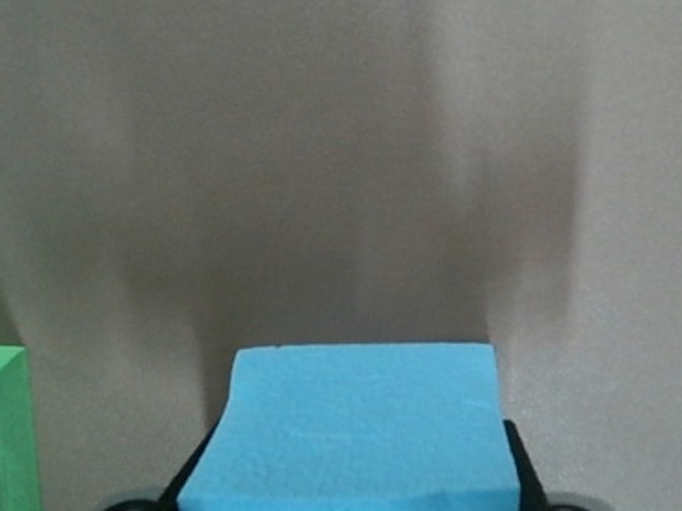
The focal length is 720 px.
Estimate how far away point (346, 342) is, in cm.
16.9
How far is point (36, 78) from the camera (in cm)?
15.3
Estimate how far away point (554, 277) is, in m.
0.168
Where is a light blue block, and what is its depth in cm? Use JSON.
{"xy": [350, 498], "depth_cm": 11.4}
